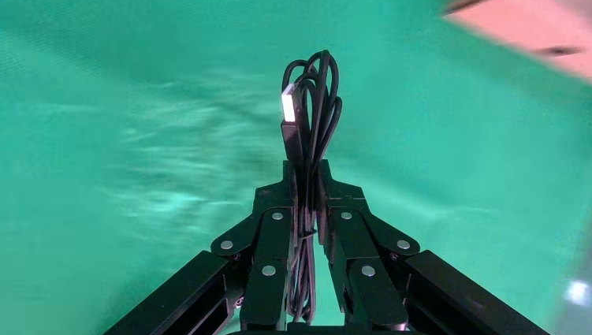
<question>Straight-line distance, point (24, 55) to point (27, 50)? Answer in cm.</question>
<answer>0.4cm</answer>
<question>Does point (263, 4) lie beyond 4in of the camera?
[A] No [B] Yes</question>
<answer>[B]</answer>
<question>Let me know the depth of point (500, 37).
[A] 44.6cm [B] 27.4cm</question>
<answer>[B]</answer>
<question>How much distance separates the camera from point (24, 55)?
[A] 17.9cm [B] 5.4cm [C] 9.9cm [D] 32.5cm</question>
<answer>[A]</answer>
